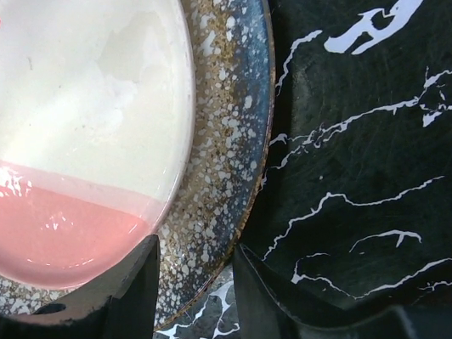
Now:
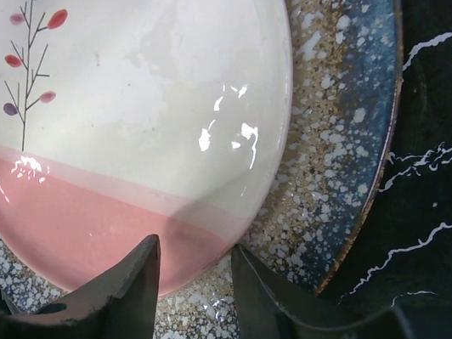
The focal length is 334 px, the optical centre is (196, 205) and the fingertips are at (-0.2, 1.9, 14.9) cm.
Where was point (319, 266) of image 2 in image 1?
[225, 235]
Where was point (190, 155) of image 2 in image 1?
[116, 149]
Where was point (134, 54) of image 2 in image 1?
[62, 59]
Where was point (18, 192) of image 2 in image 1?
out of view
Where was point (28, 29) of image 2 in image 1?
out of view
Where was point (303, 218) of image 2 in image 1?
[213, 195]
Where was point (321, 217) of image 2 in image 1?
[226, 192]
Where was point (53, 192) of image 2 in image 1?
out of view
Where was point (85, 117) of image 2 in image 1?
[23, 117]
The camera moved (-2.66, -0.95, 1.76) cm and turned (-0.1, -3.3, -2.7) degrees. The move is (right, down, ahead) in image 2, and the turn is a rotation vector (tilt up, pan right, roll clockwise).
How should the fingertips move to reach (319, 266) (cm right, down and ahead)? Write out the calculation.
In image 1: (225, 235)
Lens distortion: small
With the camera's turn undone = (225, 235) rotated by (0.1, 3.3, 2.7) degrees = (243, 236)
Parallax in x = 243 - 319 = -76 px
Pixels from centre = 243 - 196 = 47 px
Depth = (focal length × move right - pixels from centre × move ahead) / parallax = (334 × (-2.66) - 47 × 1.76) / (-76) = (-888.44 - 82.72) / (-76) = -971.16 / (-76) = 12.8 cm
Right of the camera = (x - centre x) × depth / focal length = (319 - 196) × 12.8 / 334 = 4.7 cm
Down from the camera = (y - centre y) × depth / focal length = (266 - 205) × 12.8 / 334 = 2.3 cm
From the fingertips = (right, down, depth) - fingertips = (4.7, 2.3, 12.8) - (-0.2, 1.9, 14.9) = (4.9, 0.4, -2.1) cm
Would closing now pinch that exact spot? maybe
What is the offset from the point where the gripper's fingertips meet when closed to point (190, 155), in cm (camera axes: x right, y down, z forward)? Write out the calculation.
In image 1: (116, 149)
Lens distortion: small
With the camera's turn undone = (116, 149) rotated by (0.1, 3.3, 2.7) degrees = (139, 146)
Parallax in x = 139 - 190 = -51 px
Pixels from centre = 139 - 196 = -57 px
Depth = (focal length × move right - pixels from centre × move ahead) / parallax = (334 × (-2.66) - (-57) × 1.76) / (-51) = (-888.44 - (-100.32)) / (-51) = -788.12 / (-51) = 15.5 cm
Right of the camera = (x - centre x) × depth / focal length = (190 - 196) × 15.5 / 334 = -0.3 cm
Down from the camera = (y - centre y) × depth / focal length = (155 - 205) × 15.5 / 334 = -2.3 cm
From the fingertips = (right, down, depth) - fingertips = (-0.3, -2.3, 15.5) - (-0.2, 1.9, 14.9) = (-0.1, -4.2, 0.6) cm
Would closing now pinch that exact spot? no
